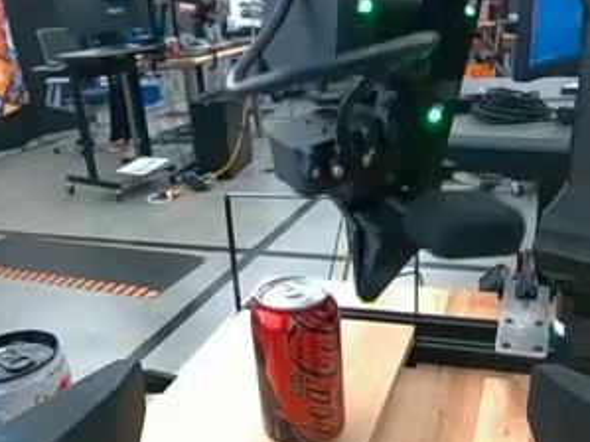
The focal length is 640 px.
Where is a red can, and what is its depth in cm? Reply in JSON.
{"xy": [295, 310], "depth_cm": 44.8}
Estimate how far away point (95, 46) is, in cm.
415.5
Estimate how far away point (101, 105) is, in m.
4.905
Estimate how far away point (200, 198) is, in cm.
420.3
